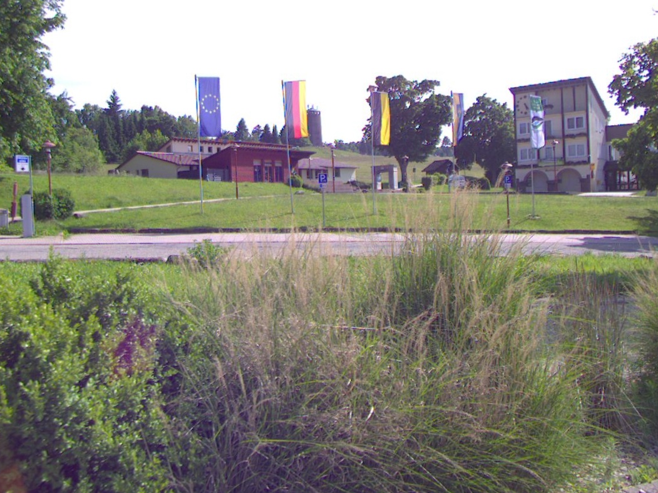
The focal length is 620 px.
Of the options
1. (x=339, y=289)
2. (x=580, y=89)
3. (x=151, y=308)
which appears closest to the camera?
(x=339, y=289)

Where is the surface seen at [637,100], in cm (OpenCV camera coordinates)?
(707, -329, 1495)

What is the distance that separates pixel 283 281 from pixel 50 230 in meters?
22.9

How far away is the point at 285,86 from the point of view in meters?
33.3

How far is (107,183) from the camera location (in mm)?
41071

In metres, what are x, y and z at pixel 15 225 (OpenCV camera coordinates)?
(-12.31, -0.76, 23.06)

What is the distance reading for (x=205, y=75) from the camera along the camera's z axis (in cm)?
3167

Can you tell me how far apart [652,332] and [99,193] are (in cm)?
3792

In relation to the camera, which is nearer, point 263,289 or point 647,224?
point 263,289

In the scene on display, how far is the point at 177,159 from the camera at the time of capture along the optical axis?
2902 inches

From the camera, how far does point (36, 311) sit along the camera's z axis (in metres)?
7.26

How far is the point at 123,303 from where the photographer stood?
7.64 m

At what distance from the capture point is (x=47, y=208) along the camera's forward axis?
86.6 ft

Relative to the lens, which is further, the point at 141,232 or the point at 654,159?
the point at 654,159

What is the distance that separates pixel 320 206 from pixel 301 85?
6633mm

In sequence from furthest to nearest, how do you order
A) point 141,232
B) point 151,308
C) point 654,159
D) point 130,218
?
point 654,159 → point 130,218 → point 141,232 → point 151,308

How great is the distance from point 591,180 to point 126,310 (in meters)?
75.8

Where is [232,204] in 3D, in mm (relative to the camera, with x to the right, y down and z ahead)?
(-5407, -2220, 33731)

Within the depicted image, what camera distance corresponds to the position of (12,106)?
31.6 meters

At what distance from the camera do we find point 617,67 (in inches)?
576

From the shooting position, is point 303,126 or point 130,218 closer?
point 130,218

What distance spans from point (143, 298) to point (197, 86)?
84.4 ft

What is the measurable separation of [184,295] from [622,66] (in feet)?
38.5
